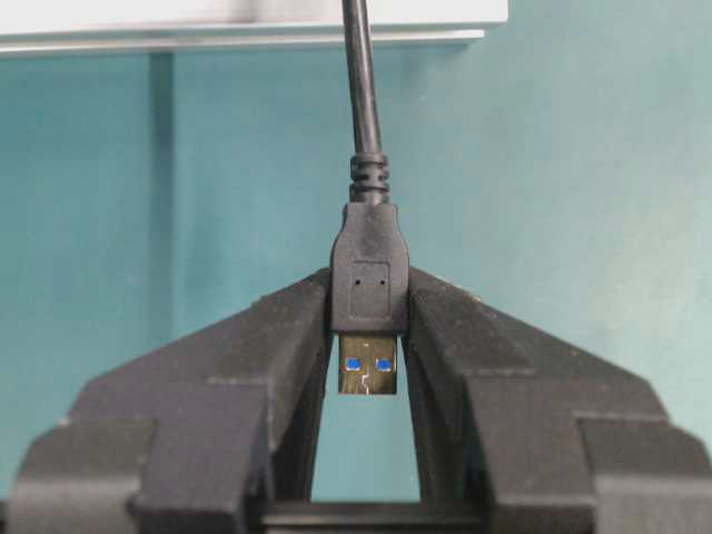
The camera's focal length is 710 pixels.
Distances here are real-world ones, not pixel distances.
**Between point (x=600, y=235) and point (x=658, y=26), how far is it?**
About 7.3 cm.

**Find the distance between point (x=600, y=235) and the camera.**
About 23.8 cm.

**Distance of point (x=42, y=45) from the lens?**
About 18.8 cm.

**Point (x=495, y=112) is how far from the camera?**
About 22.9 cm.

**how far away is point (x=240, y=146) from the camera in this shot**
About 21.6 cm.

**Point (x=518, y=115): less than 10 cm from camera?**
No.

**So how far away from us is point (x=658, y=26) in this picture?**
About 23.7 cm.

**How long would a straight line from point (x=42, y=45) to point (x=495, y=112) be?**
About 13.6 cm.

